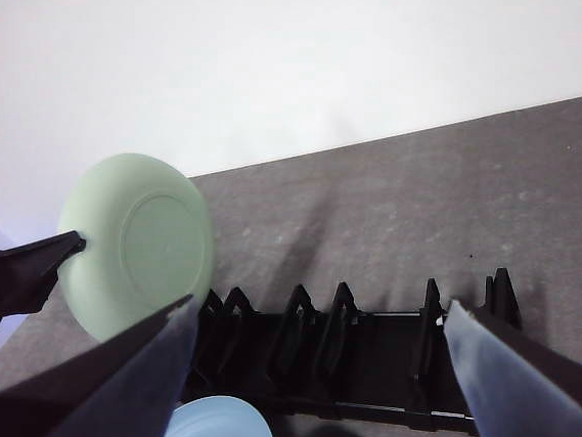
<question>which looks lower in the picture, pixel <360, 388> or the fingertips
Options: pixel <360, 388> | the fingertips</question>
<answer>pixel <360, 388></answer>
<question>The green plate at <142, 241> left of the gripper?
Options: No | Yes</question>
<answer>Yes</answer>
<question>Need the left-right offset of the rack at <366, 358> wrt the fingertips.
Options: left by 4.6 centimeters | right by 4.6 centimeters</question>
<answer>right by 4.6 centimeters</answer>
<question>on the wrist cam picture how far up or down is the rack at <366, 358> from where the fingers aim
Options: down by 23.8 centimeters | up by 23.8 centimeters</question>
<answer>down by 23.8 centimeters</answer>
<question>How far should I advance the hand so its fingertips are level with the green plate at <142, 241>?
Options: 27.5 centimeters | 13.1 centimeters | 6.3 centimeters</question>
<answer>27.5 centimeters</answer>
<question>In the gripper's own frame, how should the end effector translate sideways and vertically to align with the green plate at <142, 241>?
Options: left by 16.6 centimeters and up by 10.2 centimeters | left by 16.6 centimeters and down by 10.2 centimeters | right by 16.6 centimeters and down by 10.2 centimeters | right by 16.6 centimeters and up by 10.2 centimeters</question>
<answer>left by 16.6 centimeters and down by 10.2 centimeters</answer>
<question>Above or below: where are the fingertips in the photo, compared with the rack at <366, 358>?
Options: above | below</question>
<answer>above</answer>
